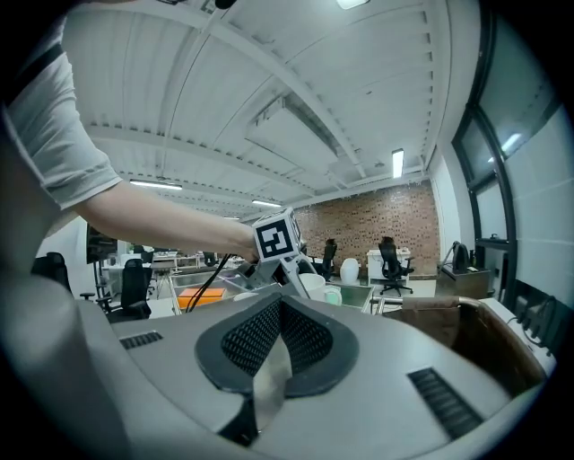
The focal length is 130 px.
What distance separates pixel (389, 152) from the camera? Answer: 2.14m
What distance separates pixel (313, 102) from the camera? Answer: 1.16m
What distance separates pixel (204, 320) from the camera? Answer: 0.06m
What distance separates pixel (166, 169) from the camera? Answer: 2.38m
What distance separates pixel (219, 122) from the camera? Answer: 1.52m
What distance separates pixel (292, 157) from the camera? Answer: 2.16m
